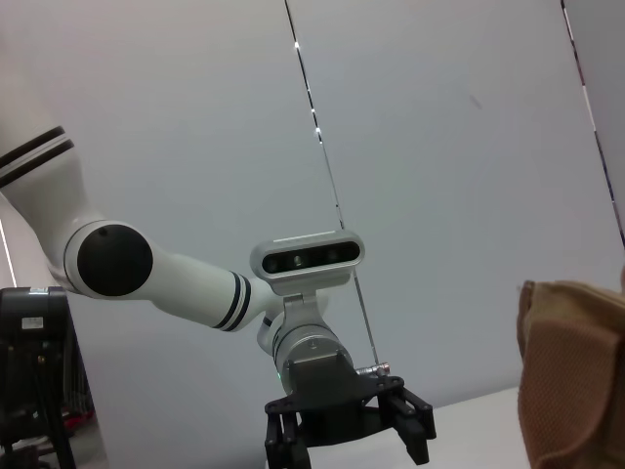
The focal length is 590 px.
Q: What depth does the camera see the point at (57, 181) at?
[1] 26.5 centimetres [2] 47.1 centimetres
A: 2
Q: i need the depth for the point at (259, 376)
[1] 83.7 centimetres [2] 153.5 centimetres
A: 1
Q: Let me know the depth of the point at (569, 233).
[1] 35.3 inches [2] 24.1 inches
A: 1
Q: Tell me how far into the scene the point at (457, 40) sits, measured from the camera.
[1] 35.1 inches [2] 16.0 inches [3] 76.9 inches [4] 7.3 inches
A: 1
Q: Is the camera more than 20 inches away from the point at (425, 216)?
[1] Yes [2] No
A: 1
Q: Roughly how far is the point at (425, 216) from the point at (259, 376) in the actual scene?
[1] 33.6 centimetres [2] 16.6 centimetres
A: 1
